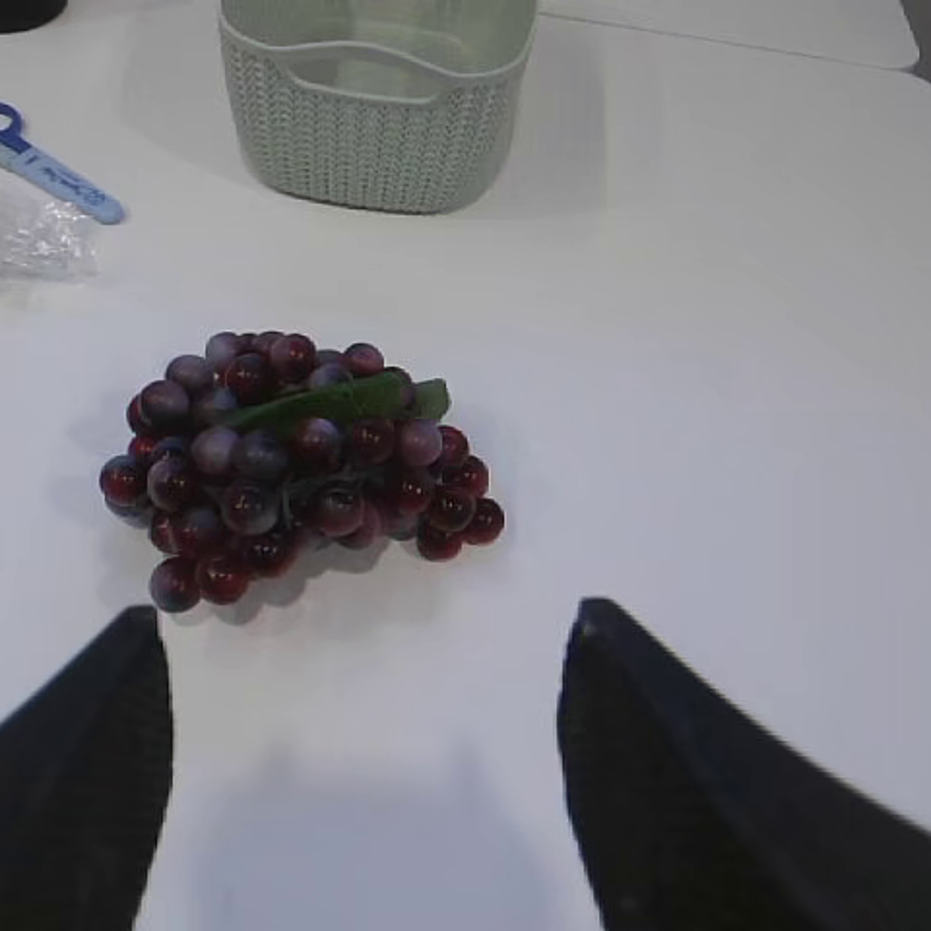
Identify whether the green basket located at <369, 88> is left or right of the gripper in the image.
Right
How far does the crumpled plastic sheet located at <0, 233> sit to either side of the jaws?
Left 0.172 m
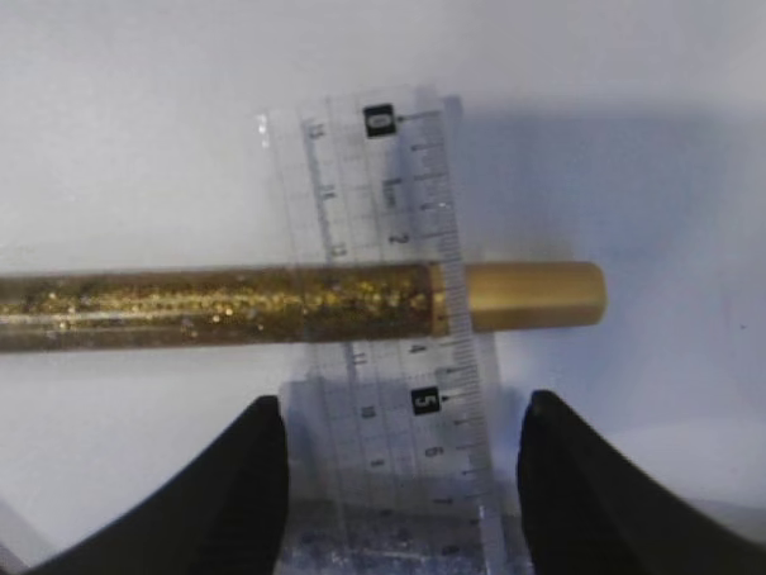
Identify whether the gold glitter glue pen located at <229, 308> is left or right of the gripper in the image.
Left
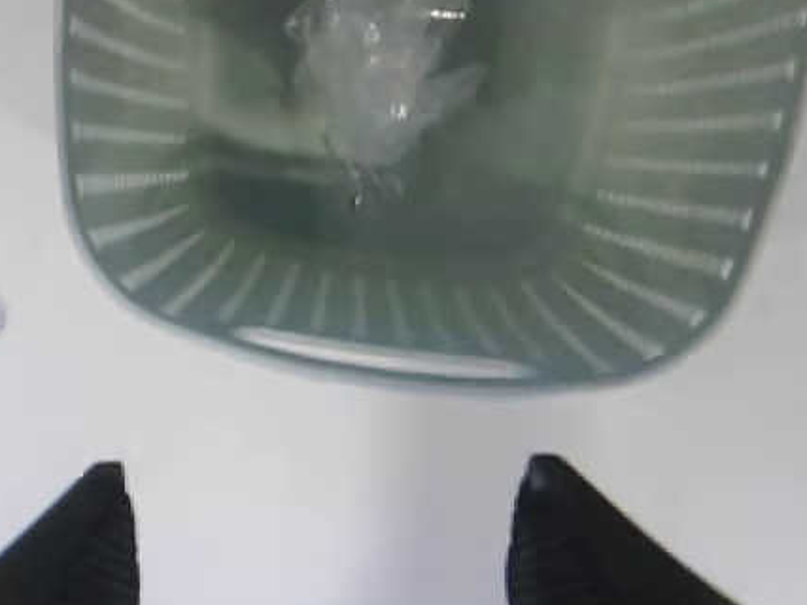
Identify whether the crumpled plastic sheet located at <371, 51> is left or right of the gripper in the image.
Right
